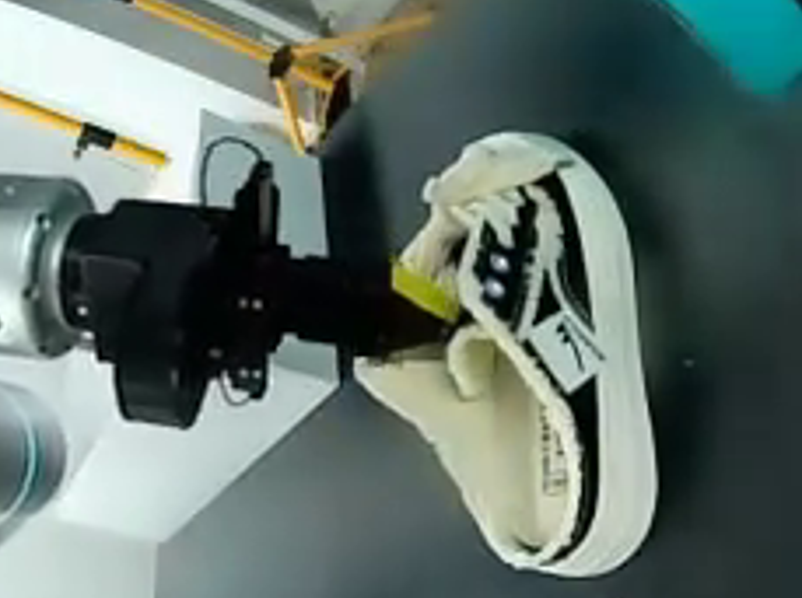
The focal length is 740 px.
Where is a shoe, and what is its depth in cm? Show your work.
Pixel: (530, 197)
Opposite edges: (359, 376), (637, 345)
Span in the image = sqrt((637 - 359)^2 + (376 - 345)^2) = 280 px
Actual span: about 14.0 cm
Distance = focal length * actual span / span in the image = 740 * 14.0 / 280 = 37.0 cm
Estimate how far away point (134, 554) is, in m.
1.685
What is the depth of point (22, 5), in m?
1.956
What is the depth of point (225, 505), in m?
0.712
